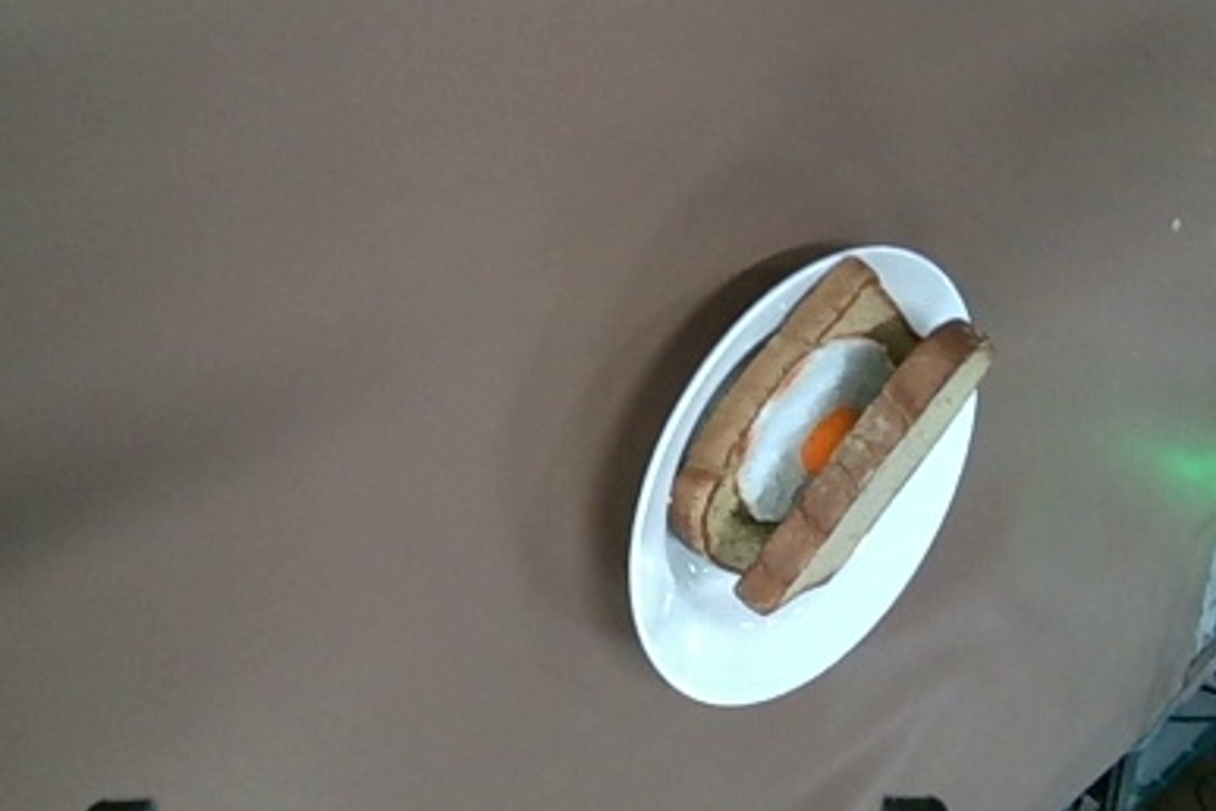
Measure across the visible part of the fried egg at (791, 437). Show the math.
Physical size ≈ 8.4 cm
Opposite edges: (745, 501), (863, 341)
Size in the image = √((863 − 745)² + (501 − 341)²) = 199 px
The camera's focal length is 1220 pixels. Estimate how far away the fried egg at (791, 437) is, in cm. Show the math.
Distance = focal length × physical size / size in the image = 1220 × 8.4 / 199 = 51.5 cm
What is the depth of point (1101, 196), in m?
0.70
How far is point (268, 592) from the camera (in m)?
0.42
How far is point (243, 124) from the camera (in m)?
0.36
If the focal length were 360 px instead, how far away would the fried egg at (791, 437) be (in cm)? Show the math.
Distance = focal length × physical size / size in the image = 360 × 8.4 / 199 = 15.2 cm
